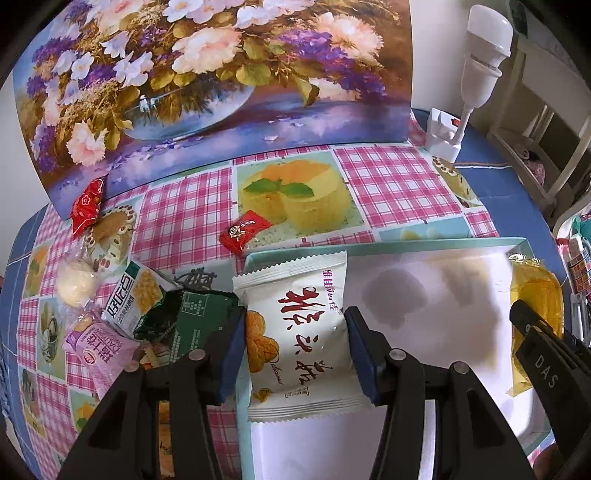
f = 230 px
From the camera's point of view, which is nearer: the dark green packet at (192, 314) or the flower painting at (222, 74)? The dark green packet.
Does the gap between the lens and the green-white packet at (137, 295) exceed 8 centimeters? Yes.
